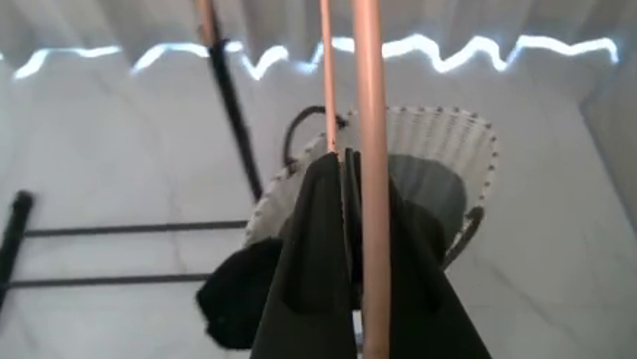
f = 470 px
- estimated depth of the surface at (588, 66): 1.47 meters
- dist the surface at (13, 228) to the surface at (526, 19): 1.56 meters
- distance from camera to the surface at (526, 19): 1.38 meters
- the surface at (612, 15) camera distance: 1.42 meters
- camera range to the surface at (258, 31): 1.42 meters
